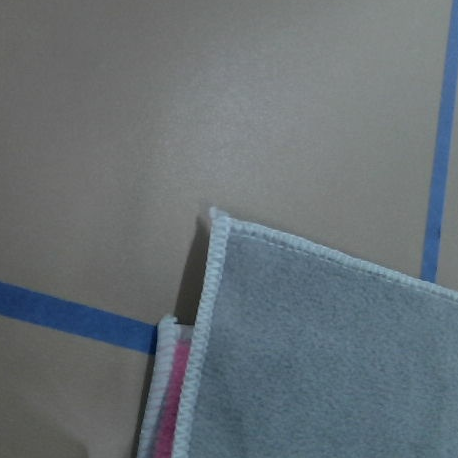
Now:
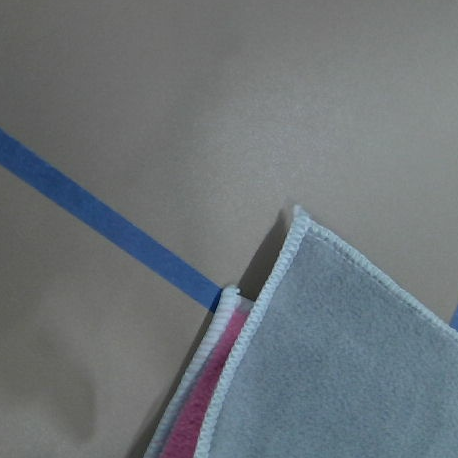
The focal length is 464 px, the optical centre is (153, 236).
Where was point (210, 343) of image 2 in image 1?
[160, 388]
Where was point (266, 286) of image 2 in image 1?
[202, 306]
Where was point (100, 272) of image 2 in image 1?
[8, 354]
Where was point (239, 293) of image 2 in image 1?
[177, 322]
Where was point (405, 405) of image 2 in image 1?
[400, 380]
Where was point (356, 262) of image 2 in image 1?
[296, 247]
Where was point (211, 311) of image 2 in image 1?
[151, 353]
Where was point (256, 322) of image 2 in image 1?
[201, 349]
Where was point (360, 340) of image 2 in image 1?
[328, 328]
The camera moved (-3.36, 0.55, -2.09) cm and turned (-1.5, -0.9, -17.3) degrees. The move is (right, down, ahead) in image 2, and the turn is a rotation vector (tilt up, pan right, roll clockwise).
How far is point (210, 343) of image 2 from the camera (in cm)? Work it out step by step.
In image 1: (160, 388)
Lens distortion: small
With the camera's turn undone = (160, 388) rotated by (1.5, 0.9, 17.3) degrees = (124, 371)
Disparity in x = 124 - 210 = -86 px
Pixels from centre = 124 - 153 = -29 px
Depth = (focal length * move right - pixels from centre * move ahead) / disparity = (464 * (-3.36) - (-29) * (-2.09)) / (-86) = (-1559.04 - 60.61) / (-86) = -1619.65 / (-86) = 18.8 cm
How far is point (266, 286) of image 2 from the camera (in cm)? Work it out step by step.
In image 1: (202, 306)
Lens distortion: small
With the camera's turn undone = (202, 306) rotated by (1.5, 0.9, 17.3) degrees = (188, 306)
Disparity in x = 188 - 266 = -78 px
Pixels from centre = 188 - 153 = 35 px
Depth = (focal length * move right - pixels from centre * move ahead) / disparity = (464 * (-3.36) - 35 * (-2.09)) / (-78) = (-1559.04 - (-73.15)) / (-78) = -1485.89 / (-78) = 19.0 cm
